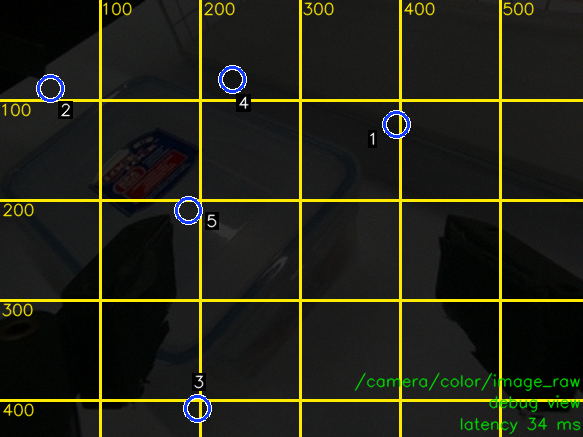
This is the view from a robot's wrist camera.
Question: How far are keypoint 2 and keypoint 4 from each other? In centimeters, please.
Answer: ~22.5 cm

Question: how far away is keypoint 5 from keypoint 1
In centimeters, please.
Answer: ~16.1 cm

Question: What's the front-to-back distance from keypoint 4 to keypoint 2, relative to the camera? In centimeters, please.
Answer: ~6.2 cm

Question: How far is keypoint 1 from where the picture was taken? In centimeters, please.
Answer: ~27.2 cm

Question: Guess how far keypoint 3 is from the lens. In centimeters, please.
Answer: ~19.8 cm

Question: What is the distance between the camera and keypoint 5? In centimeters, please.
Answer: ~18.0 cm

